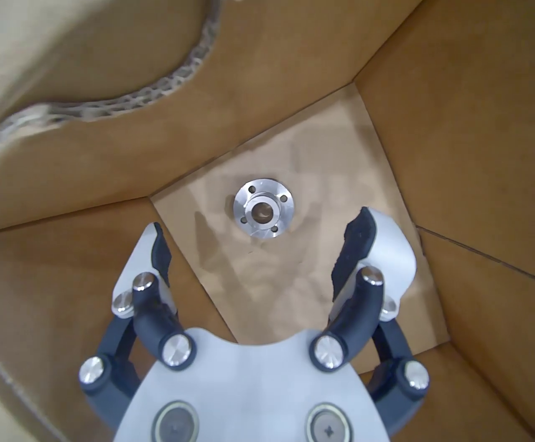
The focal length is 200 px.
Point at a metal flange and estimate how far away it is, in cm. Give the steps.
Pixel: (263, 213)
Endpoints: (233, 208), (294, 208)
Span in the image = 294 − 233 = 61 px
Real span ≈ 5.5 cm
Distance = focal length × real span / span in the image = 200 × 5.5 / 61 = 18.0 cm
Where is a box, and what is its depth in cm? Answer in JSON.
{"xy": [459, 125], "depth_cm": 9.9}
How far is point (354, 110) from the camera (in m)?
0.167
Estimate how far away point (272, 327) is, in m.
0.217
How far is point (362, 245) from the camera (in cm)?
8.5
